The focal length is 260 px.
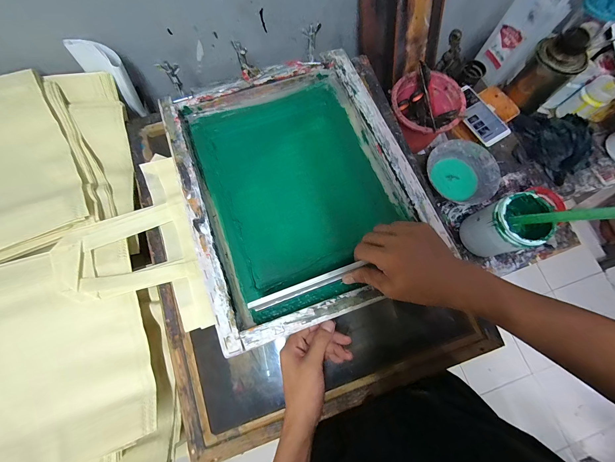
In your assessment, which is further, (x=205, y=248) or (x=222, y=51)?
(x=222, y=51)

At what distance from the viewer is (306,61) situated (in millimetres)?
488

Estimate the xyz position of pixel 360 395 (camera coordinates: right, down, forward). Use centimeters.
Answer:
(8.0, 24.7, 39.1)

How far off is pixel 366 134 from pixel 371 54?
0.807 ft

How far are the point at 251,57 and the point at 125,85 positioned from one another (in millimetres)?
262

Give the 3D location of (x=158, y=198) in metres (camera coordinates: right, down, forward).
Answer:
(-0.262, -0.057, 0.456)

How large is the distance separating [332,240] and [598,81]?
0.778 m

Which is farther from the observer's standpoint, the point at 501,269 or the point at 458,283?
the point at 501,269

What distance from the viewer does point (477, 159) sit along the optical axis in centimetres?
60.0

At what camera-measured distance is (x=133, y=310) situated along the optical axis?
401 mm

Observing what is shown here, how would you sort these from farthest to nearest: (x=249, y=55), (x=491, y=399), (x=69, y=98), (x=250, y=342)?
(x=491, y=399) > (x=249, y=55) > (x=69, y=98) > (x=250, y=342)

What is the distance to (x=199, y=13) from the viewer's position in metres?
0.477

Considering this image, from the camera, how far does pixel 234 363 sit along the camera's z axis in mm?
519

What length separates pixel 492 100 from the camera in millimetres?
665

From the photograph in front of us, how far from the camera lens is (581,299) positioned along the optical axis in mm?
1340

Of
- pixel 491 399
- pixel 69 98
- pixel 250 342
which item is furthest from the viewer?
pixel 491 399

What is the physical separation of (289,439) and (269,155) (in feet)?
1.344

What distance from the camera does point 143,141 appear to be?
486 mm

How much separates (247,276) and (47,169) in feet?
1.299

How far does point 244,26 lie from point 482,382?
5.256 feet

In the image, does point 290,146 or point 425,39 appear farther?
point 425,39

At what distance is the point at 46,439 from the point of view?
34.3 cm

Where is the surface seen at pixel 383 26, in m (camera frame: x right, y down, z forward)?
(0.160, -0.430, 0.545)
